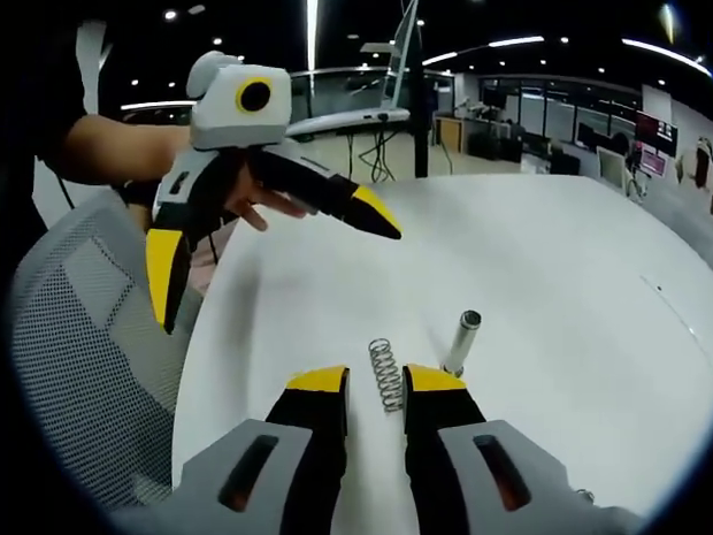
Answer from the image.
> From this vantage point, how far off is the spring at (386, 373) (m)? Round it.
0.15 m, roughly.
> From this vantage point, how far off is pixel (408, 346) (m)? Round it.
0.17 m, roughly.
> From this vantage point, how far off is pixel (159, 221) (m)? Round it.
0.09 m, roughly.
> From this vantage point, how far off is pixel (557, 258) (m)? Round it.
0.23 m, roughly.
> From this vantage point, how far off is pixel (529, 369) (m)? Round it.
0.13 m, roughly.
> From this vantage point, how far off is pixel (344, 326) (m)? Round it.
0.19 m, roughly.
